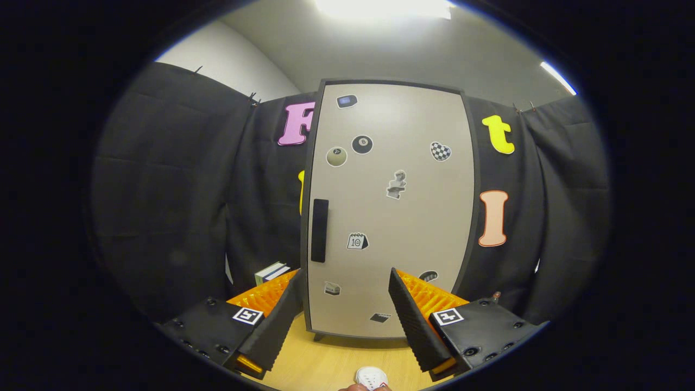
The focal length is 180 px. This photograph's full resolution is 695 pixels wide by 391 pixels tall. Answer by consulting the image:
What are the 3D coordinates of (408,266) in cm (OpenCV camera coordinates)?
(12.0, 15.8, 34.9)

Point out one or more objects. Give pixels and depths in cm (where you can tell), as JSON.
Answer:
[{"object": "wooden table", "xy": [332, 364]}, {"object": "shoe cabinet", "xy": [390, 218], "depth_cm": 34.8}, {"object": "square black-and-white marker tag", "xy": [449, 316], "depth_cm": 5.8}]

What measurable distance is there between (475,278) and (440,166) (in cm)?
75.6

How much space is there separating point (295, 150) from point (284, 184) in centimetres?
23.3

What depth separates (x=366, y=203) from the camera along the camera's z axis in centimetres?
35.3

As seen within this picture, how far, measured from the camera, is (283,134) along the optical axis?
38.56 inches

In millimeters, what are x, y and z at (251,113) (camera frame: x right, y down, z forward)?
(-771, -785, 1036)

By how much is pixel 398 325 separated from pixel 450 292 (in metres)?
0.185

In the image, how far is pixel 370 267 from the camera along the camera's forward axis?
361mm

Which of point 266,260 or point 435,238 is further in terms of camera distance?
point 266,260

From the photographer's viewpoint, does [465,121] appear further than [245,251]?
No

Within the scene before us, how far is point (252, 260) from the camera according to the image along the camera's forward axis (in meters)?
0.857

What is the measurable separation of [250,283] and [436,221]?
108.0 cm

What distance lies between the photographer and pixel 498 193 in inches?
24.58

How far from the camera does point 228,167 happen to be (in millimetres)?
912

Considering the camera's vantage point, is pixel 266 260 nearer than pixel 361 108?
No

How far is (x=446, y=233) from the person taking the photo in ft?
1.088

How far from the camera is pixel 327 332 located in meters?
0.406
